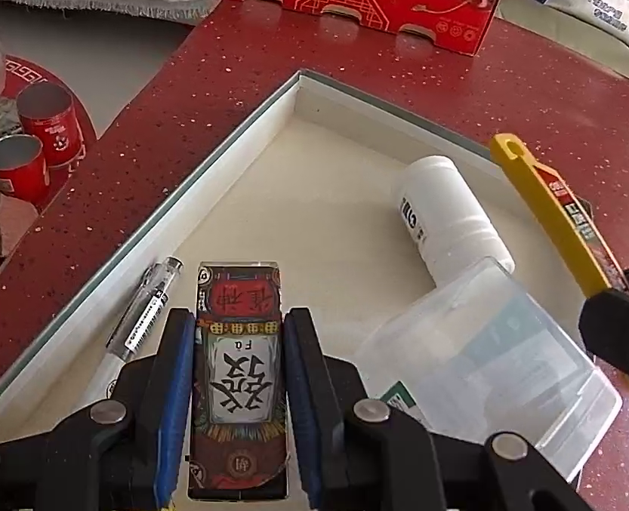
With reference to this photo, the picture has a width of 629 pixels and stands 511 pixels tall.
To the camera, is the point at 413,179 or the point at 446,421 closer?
the point at 446,421

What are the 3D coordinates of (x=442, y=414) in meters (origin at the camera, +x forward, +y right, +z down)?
(0.122, 0.037, 0.044)

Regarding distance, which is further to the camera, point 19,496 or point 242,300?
point 242,300

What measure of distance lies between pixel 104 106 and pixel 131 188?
35.46 inches

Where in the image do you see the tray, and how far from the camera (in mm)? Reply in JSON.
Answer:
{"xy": [233, 205], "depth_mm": 239}

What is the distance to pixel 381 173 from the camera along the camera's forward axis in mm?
279

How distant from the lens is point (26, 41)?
42.31 inches

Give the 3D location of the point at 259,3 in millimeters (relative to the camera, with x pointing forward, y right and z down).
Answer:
(405, -47, -246)

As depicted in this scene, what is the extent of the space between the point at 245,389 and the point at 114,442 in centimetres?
4.3

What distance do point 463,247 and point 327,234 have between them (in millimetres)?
72

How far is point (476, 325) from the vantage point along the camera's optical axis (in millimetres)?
142

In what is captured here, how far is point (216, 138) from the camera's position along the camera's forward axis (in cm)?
27.2

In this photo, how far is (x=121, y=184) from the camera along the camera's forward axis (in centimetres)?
23.4

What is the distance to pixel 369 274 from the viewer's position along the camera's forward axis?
0.23 m

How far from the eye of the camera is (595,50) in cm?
85.7

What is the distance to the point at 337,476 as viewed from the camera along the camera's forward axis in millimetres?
72

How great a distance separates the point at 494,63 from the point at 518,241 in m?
0.26

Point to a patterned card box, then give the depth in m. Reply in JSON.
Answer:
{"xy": [238, 371], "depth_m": 0.113}

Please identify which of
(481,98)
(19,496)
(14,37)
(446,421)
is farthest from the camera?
(14,37)
